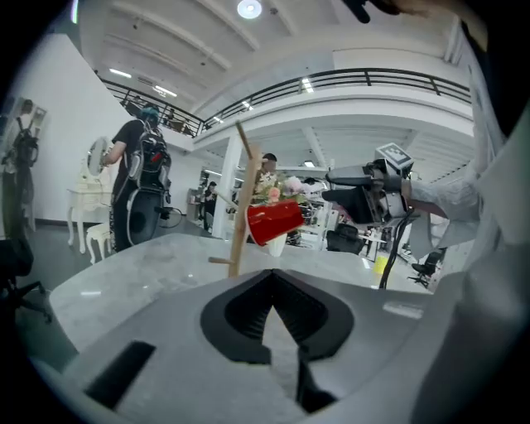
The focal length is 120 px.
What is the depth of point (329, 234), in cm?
164.5
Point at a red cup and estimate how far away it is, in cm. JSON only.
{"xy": [269, 221], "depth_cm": 18.2}
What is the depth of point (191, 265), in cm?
35.1
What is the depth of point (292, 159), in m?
4.10
